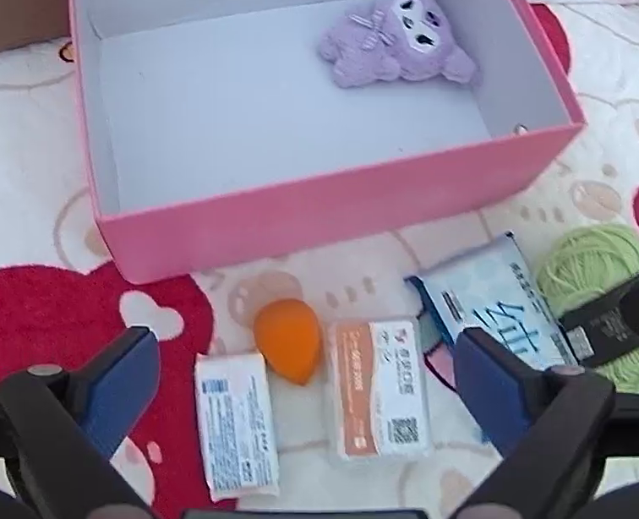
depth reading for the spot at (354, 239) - 42.3cm
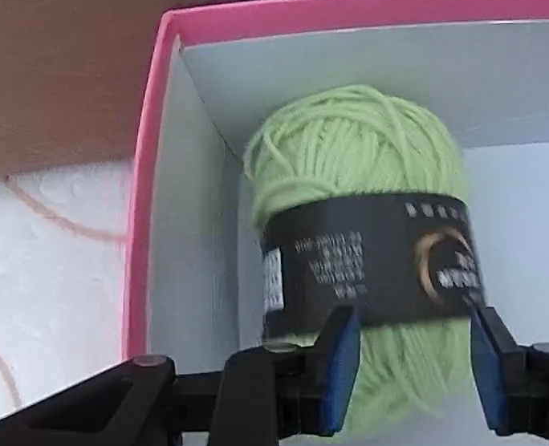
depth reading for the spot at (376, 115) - 19.5cm
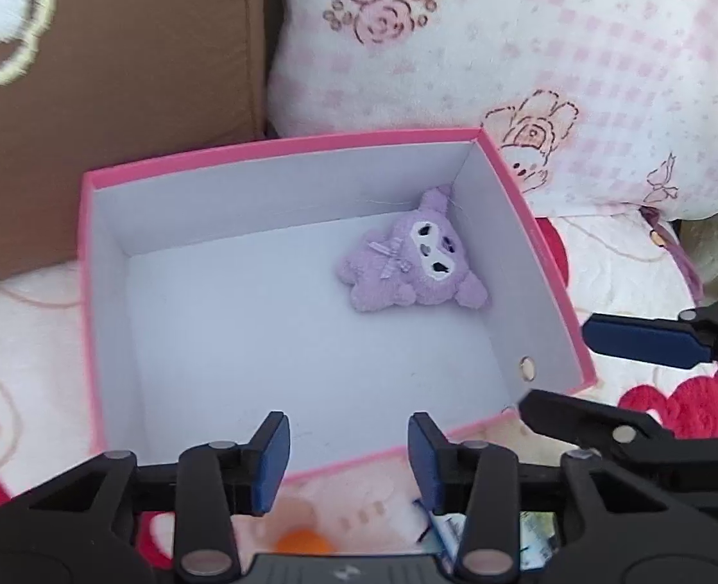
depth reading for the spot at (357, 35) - 27.7cm
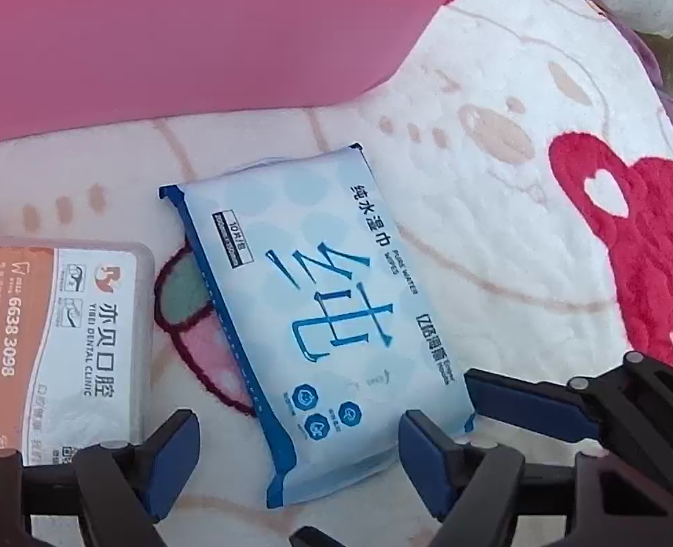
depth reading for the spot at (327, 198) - 19.0cm
